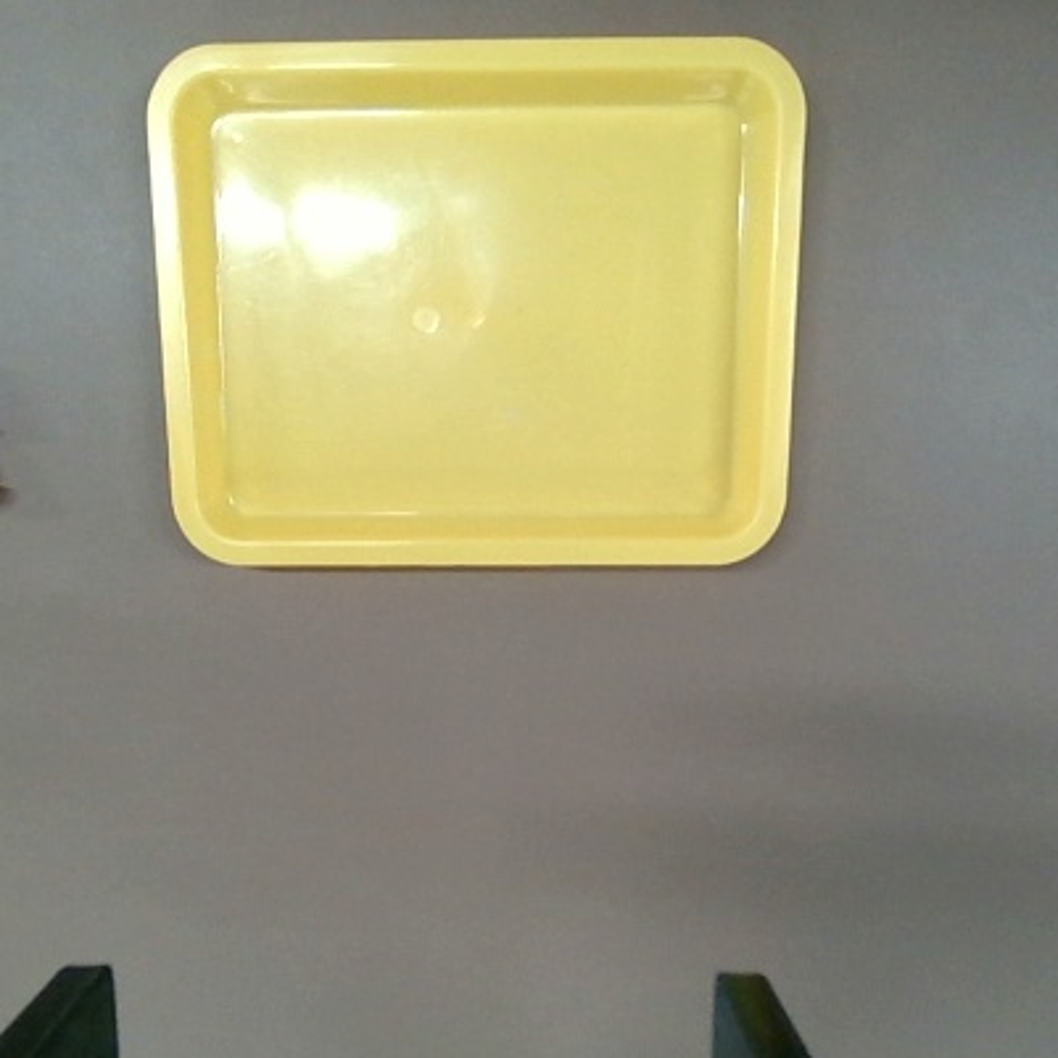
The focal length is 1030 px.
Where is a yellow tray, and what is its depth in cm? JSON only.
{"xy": [476, 542], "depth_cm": 57.0}
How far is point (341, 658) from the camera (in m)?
0.601
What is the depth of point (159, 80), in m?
0.515
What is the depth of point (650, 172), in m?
0.540
